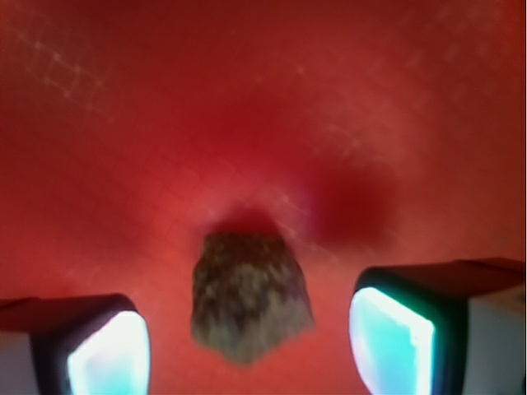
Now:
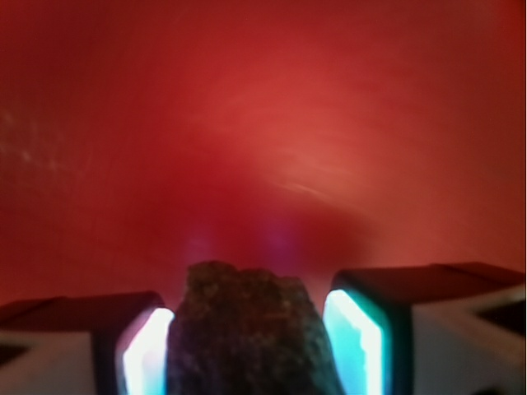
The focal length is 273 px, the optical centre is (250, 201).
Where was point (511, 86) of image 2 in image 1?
out of view
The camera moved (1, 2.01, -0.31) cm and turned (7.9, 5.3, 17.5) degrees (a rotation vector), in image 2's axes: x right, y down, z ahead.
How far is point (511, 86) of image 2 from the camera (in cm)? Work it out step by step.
Same point in image 1: out of view, so can't triangulate
Estimated depth ≈ 9.4 cm
